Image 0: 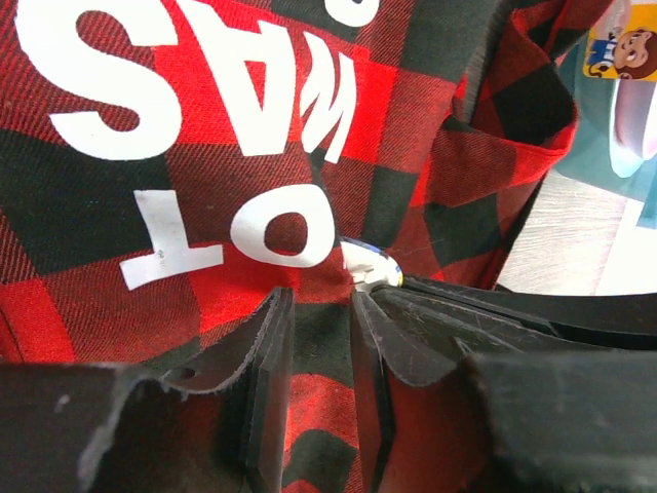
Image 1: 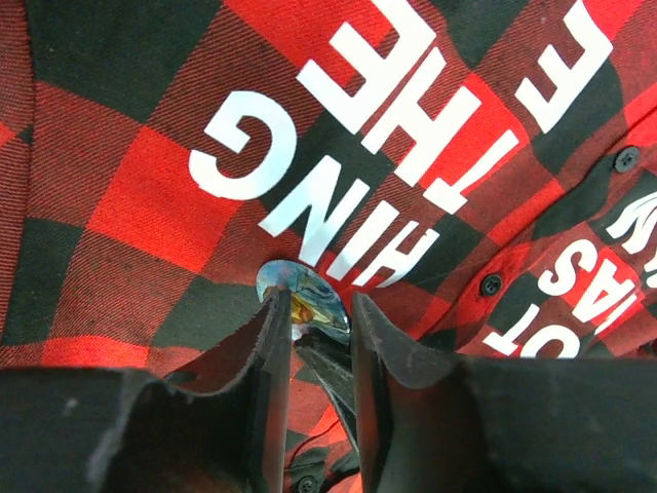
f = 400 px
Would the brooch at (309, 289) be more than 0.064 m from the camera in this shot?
Yes

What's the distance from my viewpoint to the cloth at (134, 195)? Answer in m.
0.119 m

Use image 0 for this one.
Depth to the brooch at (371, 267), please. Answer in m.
0.154 m

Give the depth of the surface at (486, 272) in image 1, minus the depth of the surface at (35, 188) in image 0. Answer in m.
0.118 m

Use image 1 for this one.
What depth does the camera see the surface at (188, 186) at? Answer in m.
0.125 m

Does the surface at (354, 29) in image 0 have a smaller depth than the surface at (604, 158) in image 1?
Yes

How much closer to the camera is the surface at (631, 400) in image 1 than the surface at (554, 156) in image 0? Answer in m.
0.142 m

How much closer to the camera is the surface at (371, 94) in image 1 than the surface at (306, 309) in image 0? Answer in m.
0.036 m

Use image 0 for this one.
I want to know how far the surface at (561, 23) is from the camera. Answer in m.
0.199 m

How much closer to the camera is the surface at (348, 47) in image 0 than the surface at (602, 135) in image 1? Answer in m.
0.041 m

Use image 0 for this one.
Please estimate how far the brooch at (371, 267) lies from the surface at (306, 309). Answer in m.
0.033 m

